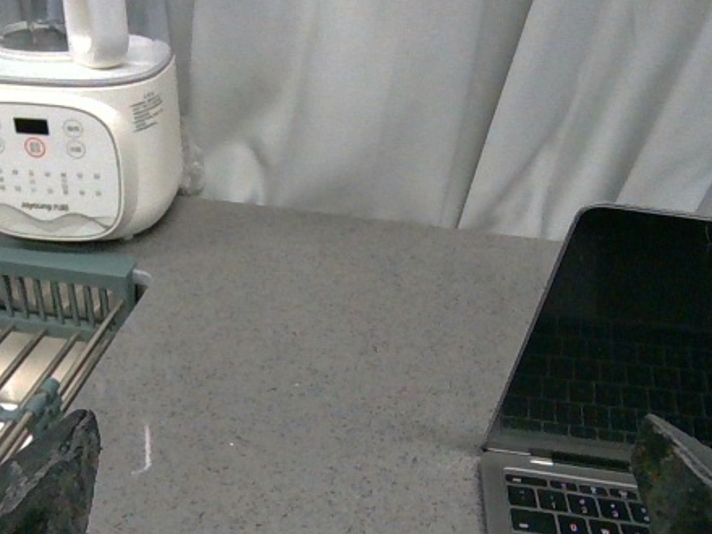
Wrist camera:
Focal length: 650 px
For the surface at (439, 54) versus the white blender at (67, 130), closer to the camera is the white blender at (67, 130).
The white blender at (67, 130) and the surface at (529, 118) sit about 45.2 cm from each other.
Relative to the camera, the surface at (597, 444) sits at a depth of 42.4 cm.
